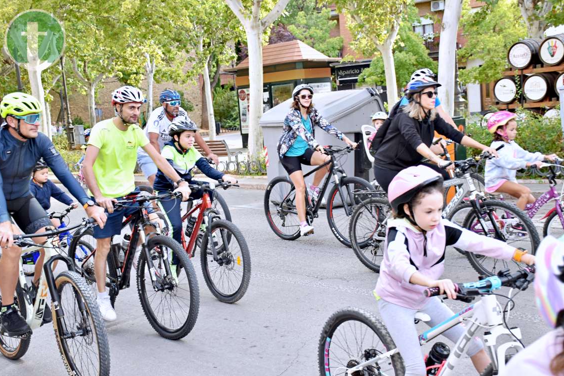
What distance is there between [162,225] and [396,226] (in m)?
3.29

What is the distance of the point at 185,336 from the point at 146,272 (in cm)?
59

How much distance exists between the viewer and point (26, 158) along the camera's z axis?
485 centimetres

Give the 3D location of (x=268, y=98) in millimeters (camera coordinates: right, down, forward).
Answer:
(-500, -3449, 25494)

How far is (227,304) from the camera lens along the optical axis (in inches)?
238

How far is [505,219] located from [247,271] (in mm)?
2304

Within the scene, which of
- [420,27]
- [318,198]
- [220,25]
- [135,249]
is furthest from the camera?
[420,27]

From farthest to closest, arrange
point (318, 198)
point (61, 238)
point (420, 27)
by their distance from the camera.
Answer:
point (420, 27), point (318, 198), point (61, 238)

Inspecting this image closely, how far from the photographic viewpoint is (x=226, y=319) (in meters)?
5.63

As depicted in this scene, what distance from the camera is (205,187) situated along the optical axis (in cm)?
612

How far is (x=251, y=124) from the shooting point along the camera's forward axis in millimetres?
16785

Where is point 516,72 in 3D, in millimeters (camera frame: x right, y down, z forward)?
(5579, -2742, 15870)

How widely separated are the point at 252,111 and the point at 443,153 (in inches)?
369

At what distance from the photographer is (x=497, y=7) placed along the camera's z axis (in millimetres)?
32858

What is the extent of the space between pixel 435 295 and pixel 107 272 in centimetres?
365

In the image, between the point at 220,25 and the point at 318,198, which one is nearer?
the point at 318,198

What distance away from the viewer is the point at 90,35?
926 inches

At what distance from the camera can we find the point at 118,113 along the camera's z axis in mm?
5386

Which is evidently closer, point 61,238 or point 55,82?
point 61,238

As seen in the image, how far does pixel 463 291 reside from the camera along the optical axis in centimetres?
273

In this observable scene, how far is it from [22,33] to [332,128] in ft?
54.6

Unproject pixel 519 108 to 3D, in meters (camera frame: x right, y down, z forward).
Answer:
(5.00, -1.68, 14.05)
